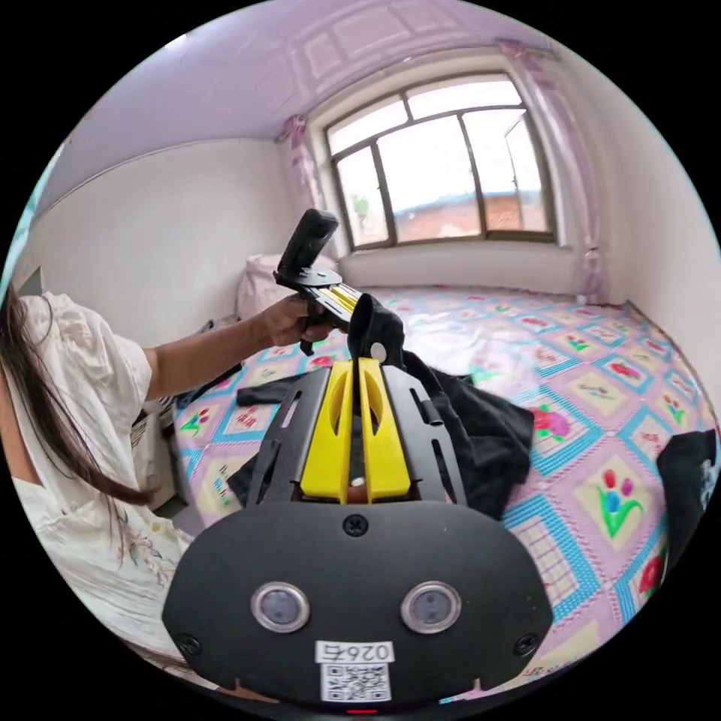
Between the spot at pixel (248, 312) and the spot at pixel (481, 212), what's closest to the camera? the spot at pixel (481, 212)
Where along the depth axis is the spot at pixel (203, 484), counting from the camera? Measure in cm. 46 cm
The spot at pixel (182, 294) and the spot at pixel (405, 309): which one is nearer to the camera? the spot at pixel (405, 309)
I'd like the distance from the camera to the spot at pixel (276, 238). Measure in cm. 232 cm
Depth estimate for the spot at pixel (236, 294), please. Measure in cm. 222 cm
